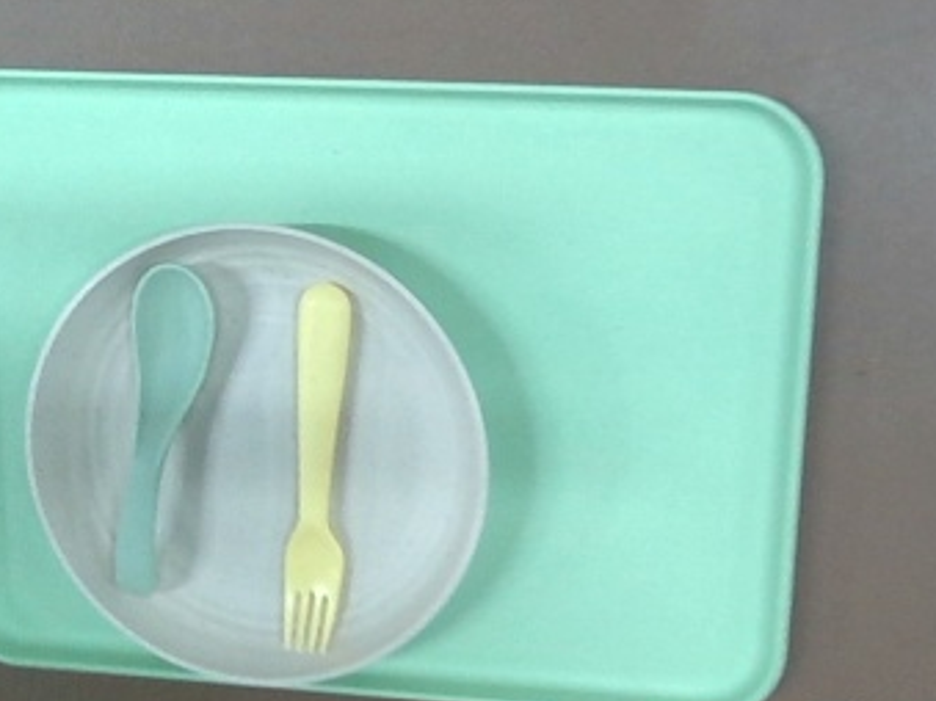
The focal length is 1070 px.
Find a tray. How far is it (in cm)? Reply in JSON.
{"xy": [608, 244], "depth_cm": 44.0}
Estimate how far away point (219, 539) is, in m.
0.470
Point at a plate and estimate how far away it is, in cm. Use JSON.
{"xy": [412, 465], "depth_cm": 45.8}
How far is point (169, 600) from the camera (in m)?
0.474
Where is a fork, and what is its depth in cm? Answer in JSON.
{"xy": [316, 567], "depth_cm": 46.5}
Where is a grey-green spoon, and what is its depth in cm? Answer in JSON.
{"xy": [175, 307], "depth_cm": 44.2}
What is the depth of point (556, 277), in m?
0.444
